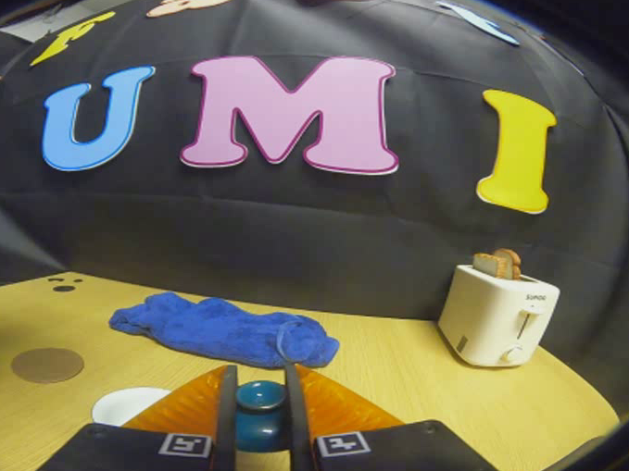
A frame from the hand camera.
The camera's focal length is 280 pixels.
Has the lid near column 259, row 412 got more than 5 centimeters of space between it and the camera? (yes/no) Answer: yes
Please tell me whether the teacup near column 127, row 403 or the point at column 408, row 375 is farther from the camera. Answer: the point at column 408, row 375
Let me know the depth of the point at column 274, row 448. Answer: 8.0 centimeters
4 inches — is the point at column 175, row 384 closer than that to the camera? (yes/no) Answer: no
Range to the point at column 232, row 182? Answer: 46.1 centimeters
